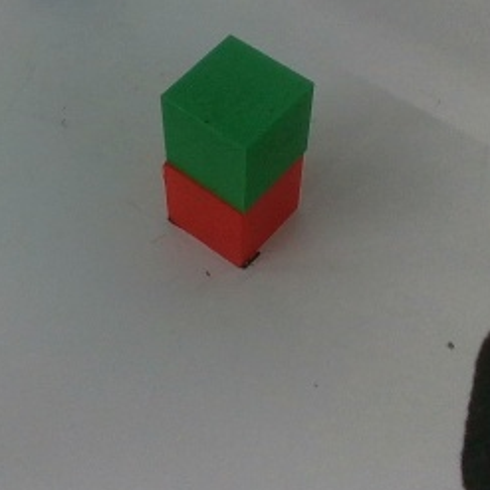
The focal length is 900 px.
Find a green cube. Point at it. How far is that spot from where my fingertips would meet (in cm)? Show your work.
Where the fingertips would meet: pixel (197, 400), depth ≈ 11.9 cm
Green cube: pixel (237, 104), depth ≈ 39.7 cm
Ahead = object depth - fingertip depth = 39.7 - 11.9 = 27.8 cm
Right of the fingertips ≈ 3.3 cm
Down from the fingertips ≈ -5.7 cm
Straight-line distance = √(ahead² + right² + down²) = √(27.8² + 3.3² + (-5.7)²) = 28.6 cm
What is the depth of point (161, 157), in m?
0.512
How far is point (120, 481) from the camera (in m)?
0.411
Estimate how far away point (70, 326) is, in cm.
45.7
